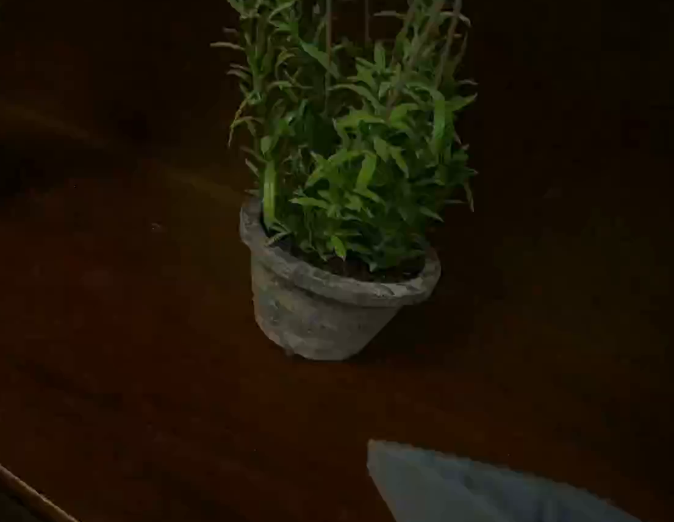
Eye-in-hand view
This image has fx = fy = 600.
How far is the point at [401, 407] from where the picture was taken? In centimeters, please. 29.9
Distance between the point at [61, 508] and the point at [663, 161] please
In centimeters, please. 34.8
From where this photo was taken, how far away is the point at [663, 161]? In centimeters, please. 34.8
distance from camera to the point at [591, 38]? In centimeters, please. 33.5
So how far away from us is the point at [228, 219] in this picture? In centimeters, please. 40.8
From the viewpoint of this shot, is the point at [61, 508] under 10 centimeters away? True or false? False.
